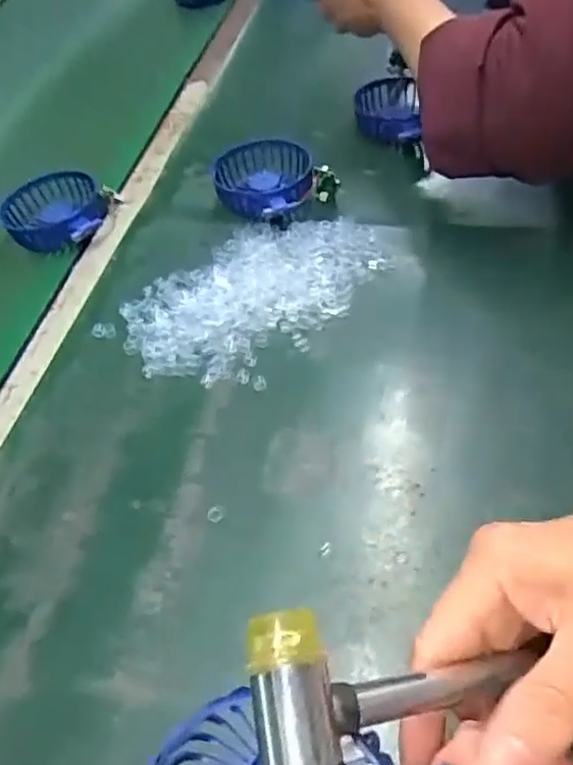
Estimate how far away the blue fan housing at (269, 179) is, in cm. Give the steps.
Endpoints: (213, 178), (313, 178)
Actual span ≈ 9.1 cm
Apparent span = 313 − 213 = 100 px
Focal length ≈ 660 px
Depth = focal length × actual span ÷ apparent span = 660 × 9.1 ÷ 100 = 60.1 cm
